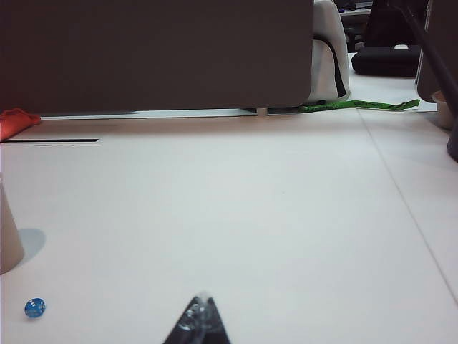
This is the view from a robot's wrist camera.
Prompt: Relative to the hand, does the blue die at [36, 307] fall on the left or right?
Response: left

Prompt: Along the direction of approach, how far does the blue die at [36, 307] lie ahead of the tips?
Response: 113 millimeters

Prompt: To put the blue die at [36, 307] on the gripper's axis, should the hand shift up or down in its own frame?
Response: down

